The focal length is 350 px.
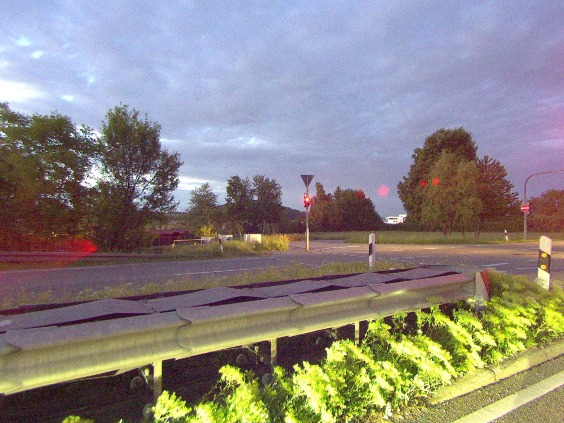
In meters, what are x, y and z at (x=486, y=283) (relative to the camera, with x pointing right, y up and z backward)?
(2.91, -0.98, -5.11)

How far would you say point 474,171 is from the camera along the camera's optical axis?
33564 millimetres

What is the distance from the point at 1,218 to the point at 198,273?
10460mm

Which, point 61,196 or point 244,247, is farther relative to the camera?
point 244,247

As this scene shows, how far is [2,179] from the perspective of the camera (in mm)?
14697

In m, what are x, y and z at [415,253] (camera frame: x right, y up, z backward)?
(6.65, -2.04, -17.72)

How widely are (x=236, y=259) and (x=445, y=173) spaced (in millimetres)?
27225

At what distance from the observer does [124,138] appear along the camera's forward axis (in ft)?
51.2

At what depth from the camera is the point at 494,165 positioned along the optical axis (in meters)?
38.5

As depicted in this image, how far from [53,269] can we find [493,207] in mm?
38630

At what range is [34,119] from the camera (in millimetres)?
13154

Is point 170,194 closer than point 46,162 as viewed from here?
No

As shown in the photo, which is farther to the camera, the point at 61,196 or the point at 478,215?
the point at 478,215

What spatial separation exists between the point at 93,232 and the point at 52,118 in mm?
5052

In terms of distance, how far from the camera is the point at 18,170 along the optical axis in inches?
625

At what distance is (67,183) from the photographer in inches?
575

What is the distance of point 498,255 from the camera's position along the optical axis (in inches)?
649

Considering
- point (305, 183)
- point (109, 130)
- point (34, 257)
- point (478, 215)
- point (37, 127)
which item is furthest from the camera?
point (478, 215)

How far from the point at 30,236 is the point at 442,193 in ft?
109

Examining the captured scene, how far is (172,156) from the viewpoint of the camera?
54.8 ft

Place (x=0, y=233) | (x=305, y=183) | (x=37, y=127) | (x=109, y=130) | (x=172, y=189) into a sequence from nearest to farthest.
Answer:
(x=37, y=127), (x=0, y=233), (x=109, y=130), (x=172, y=189), (x=305, y=183)

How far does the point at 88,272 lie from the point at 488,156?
40.3 m

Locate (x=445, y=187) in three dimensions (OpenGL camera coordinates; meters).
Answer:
(15.87, 2.24, -34.73)
